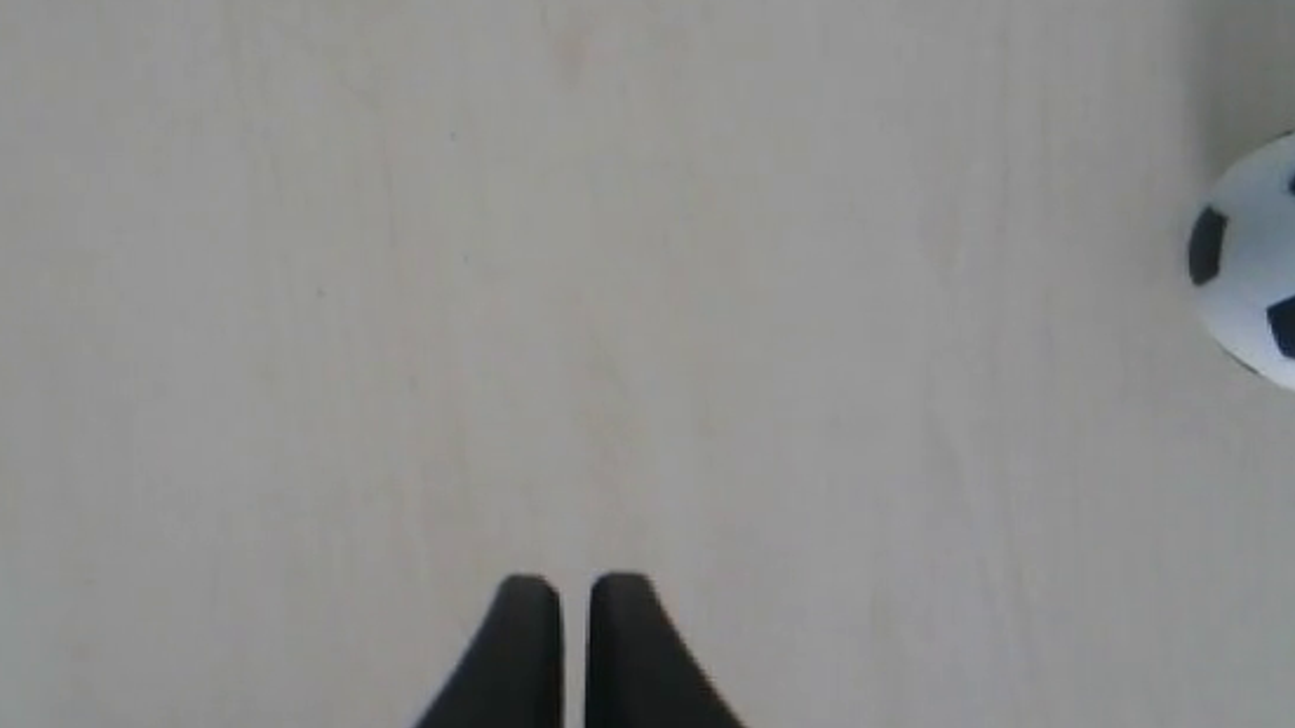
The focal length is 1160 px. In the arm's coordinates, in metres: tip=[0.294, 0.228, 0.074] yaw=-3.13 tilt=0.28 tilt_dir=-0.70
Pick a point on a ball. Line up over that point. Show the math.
Ball: pixel (1272, 259)
Spot straight below the gripper: (671, 461)
Offset right in the picture ≈ 0.077 m
Offset up in the picture ≈ 0.040 m
Picture right, in the arm's axes = (cos(yaw), sin(yaw)) = (cos(-3.13), sin(-3.13)) = (-1.000, -0.012)
Picture up, in the arm's axes = (-sin(yaw), cos(yaw)) = (0.012, -1.000)
Move = offset right · picture right + offset up · picture up = 0.077 · (-1.000, -0.012) + 0.040 · (0.012, -1.000) = (-0.077, -0.041) m
Target = tip + move = (0.294, 0.228) + (-0.077, -0.041) = (0.217, 0.187) m
Distance to move = √((-0.077)² + (-0.041)²) = 0.087 m
Lined up before moving (within 0.02 m)? 0.087 ≥ 0.02, so no
